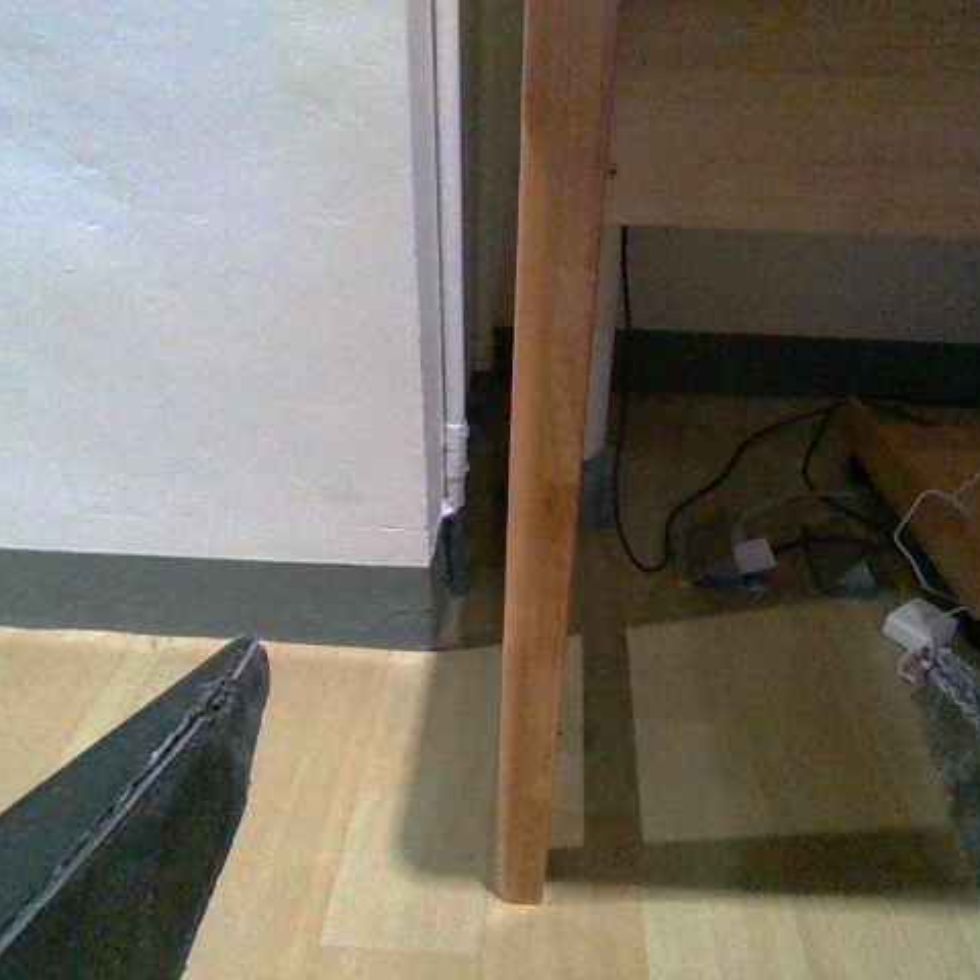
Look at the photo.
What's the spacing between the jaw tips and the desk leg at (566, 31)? ~12 in
